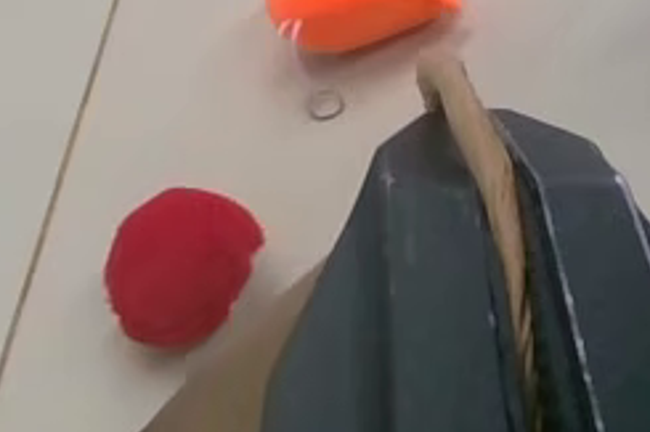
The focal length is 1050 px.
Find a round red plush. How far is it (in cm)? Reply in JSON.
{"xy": [181, 253], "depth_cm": 39.1}
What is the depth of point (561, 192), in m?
0.074
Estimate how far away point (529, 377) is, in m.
0.063
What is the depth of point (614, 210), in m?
0.073
